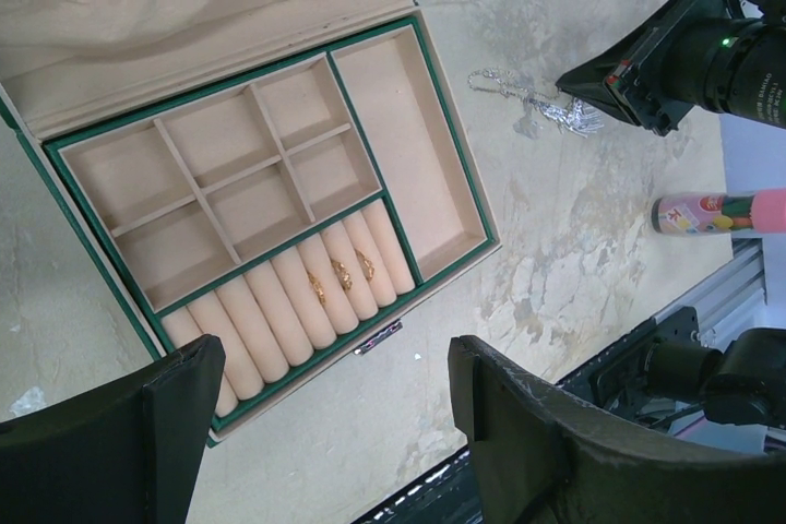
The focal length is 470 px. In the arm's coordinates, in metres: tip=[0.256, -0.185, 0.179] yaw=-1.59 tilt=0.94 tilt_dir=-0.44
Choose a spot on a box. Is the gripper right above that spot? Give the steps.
Box: at (245, 144)
Where the gripper would land: (245, 313)
Error right in the image ~ 0.000 m
Error up in the image ~ 0.090 m
Image right, in the arm's axes = (cos(yaw), sin(yaw)) = (cos(-1.59), sin(-1.59)) = (-0.019, -1.000)
Image up, in the arm's axes = (-sin(yaw), cos(yaw)) = (1.000, -0.019)
Move = error right * image right + error up * image up = 0.000 * (-0.019, -1.000) + 0.090 * (1.000, -0.019) = (0.090, -0.002) m
Target = tip + move = (0.256, -0.185) + (0.090, -0.002) = (0.346, -0.187) m
Length of the move = sqrt(0.090**2 + (-0.002)**2) = 0.090 m
Lined up (within 0.02 m)? 0.090 >= 0.02, so no
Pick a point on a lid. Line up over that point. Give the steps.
Lid: at (91, 59)
Where the gripper would land: (245, 313)
Error right in the image ~ -0.071 m
Error up in the image ~ 0.107 m
Image right, in the arm's axes = (cos(yaw), sin(yaw)) = (cos(-1.59), sin(-1.59)) = (-0.019, -1.000)
Image up, in the arm's axes = (-sin(yaw), cos(yaw)) = (1.000, -0.019)
Move = error right * image right + error up * image up = -0.071 * (-0.019, -1.000) + 0.107 * (1.000, -0.019) = (0.108, 0.069) m
Target = tip + move = (0.256, -0.185) + (0.108, 0.069) = (0.364, -0.116) m
Length of the move = sqrt(0.108**2 + 0.069**2) = 0.128 m
Lined up to begin with (within 0.02 m)? 0.128 >= 0.02, so no
